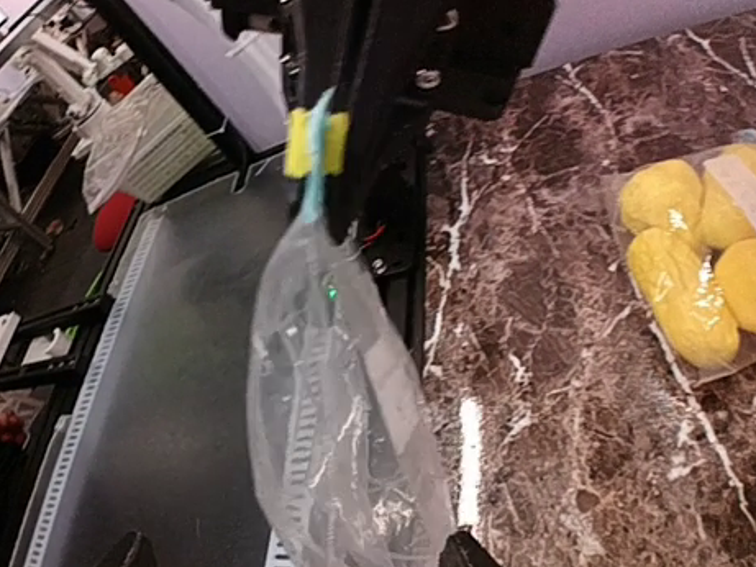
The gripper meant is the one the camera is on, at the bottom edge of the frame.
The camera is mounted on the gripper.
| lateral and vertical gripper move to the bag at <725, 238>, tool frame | Right 29.6 centimetres, down 2.3 centimetres |
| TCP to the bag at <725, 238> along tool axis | 23.2 centimetres |
